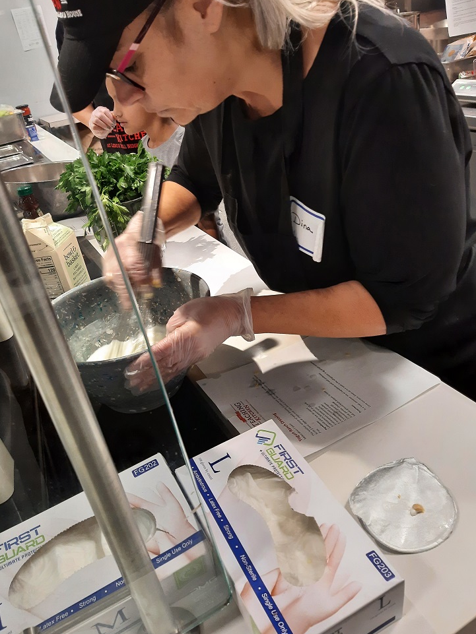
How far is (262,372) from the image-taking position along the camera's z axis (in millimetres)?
992

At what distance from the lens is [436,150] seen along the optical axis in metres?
0.78

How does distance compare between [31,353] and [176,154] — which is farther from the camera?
[176,154]

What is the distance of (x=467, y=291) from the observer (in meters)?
1.09

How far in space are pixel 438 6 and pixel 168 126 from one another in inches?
85.2

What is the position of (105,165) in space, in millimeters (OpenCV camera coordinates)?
(-353, -403, 1318)

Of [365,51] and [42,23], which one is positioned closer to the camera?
[42,23]

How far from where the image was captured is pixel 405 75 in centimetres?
77

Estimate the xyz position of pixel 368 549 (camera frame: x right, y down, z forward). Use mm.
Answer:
(151, 268, 576)

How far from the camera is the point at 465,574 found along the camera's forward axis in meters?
0.61

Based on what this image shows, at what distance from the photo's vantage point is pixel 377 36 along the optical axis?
80 centimetres

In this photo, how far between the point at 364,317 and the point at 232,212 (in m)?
0.43

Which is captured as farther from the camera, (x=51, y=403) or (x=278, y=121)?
(x=278, y=121)

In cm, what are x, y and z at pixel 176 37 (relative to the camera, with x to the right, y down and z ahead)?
(-9, -43, 76)

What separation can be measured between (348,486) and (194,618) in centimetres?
28

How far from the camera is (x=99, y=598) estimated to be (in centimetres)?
51

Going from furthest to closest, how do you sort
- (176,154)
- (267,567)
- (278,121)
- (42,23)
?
(176,154) → (278,121) → (267,567) → (42,23)

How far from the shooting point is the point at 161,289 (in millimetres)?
1037

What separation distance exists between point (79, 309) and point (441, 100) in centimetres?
66

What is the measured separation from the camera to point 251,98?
981 millimetres

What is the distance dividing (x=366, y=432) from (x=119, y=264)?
1.89 ft

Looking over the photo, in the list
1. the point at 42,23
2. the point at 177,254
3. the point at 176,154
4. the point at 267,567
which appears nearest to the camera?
the point at 42,23

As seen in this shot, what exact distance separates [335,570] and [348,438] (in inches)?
10.8
